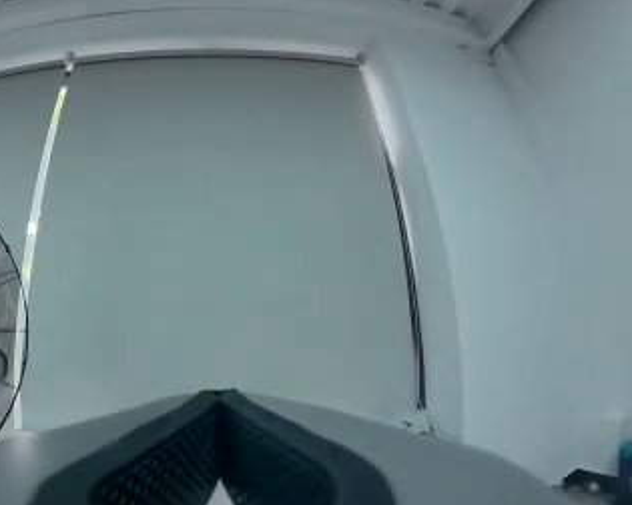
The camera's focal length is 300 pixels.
Point (249,45) to point (247,231), how far in m? Reply in plain English. They're about 1.1 metres apart.
Which lies at the greater depth: point (400,413) or point (346,109)? Reply in plain English. The more distant is point (346,109).
Is point (249,45) out past 4 metres from the camera? (Y/N) N
From the camera, how far is point (446,315) in m? Reply in plain English. I'd estimate 1.3 metres.
Need to know the nearer one: point (410,71) or point (247,231). Reply in plain English. point (247,231)
How far does point (316,247) lie from the point of view of this shot in m? Reply in plain English. 1.4 metres or so.
